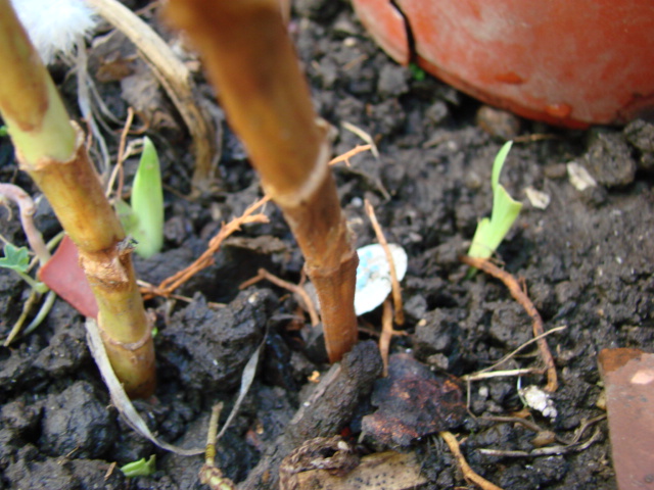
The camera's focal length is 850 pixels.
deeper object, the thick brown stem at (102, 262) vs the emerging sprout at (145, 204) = The emerging sprout.
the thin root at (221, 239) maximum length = 89 mm.
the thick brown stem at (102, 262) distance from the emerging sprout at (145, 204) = 55 mm.
